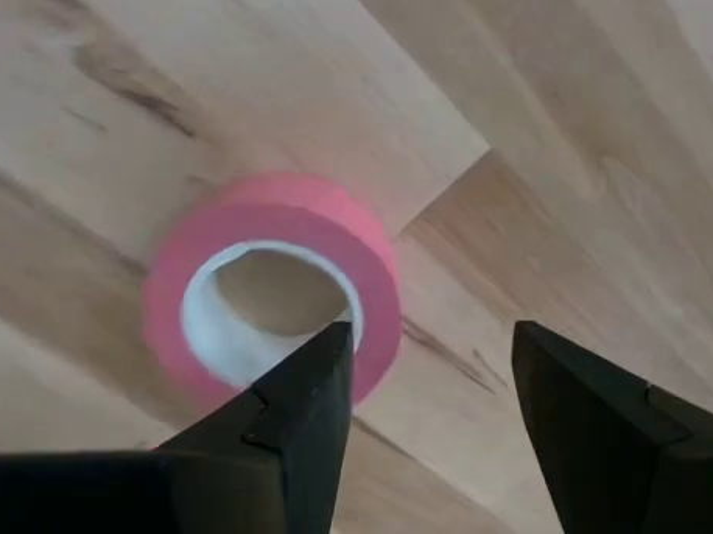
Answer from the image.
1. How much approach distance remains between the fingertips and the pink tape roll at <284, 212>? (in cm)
1.4
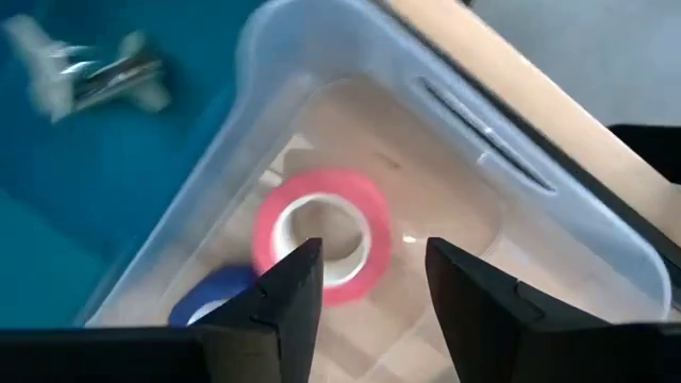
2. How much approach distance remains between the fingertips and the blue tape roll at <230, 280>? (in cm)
5.1
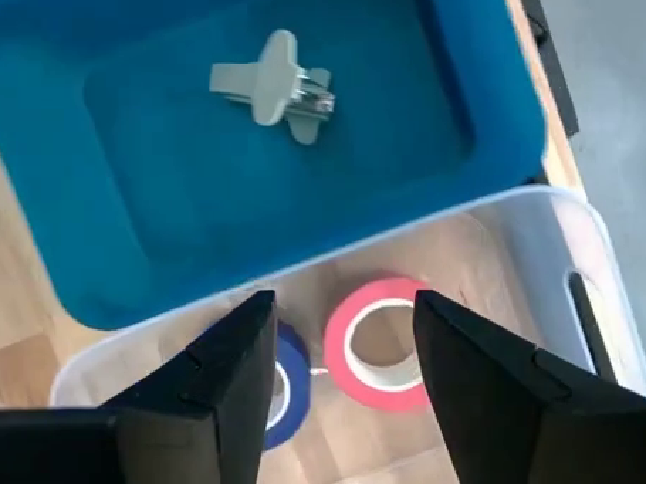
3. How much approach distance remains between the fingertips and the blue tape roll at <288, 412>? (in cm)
6.8
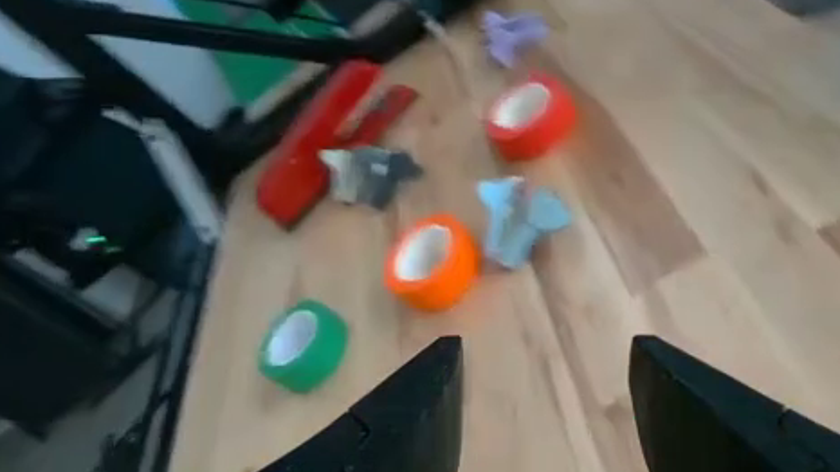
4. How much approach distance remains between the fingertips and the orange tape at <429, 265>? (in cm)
26.0
